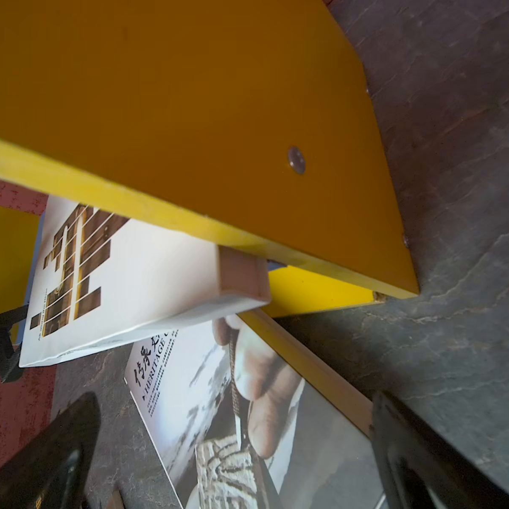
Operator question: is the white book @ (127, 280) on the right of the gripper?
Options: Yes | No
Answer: No
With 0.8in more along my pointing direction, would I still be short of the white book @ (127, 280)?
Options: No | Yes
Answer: Yes
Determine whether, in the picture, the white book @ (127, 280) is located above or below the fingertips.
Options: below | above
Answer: above
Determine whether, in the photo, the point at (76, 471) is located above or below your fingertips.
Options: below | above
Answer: below
